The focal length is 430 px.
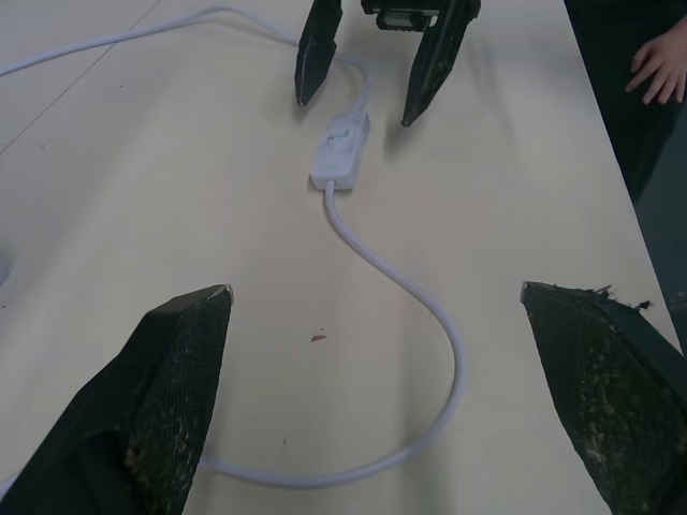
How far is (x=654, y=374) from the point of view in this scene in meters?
0.062

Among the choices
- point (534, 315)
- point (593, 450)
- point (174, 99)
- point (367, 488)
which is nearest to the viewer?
point (593, 450)

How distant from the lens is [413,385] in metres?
0.177

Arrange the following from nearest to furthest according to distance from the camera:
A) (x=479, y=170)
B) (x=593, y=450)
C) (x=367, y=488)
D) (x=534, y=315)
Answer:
(x=593, y=450)
(x=534, y=315)
(x=367, y=488)
(x=479, y=170)

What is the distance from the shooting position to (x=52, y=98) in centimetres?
30.6

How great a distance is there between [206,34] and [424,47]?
0.218m

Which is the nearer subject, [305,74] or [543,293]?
[543,293]

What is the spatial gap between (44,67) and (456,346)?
14.69 inches

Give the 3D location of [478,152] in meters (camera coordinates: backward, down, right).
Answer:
(-0.268, -0.068, 0.085)

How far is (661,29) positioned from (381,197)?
85.3 centimetres

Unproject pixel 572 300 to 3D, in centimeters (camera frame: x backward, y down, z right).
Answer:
(-8.3, 0.8, 4.5)

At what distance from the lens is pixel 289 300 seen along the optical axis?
0.204 meters

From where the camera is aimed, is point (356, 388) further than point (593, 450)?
Yes

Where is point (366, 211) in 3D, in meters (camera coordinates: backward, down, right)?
(-0.238, -0.027, 0.013)

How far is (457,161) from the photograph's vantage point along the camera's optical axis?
0.860ft

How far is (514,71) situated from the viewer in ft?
1.060

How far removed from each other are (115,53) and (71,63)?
1.34 inches

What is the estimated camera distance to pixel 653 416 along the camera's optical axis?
6.1cm

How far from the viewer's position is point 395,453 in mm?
160

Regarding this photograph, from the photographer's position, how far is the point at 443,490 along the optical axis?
15.2 centimetres

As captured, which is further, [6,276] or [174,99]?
[174,99]

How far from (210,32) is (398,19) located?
0.185 m

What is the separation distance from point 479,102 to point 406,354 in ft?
0.664
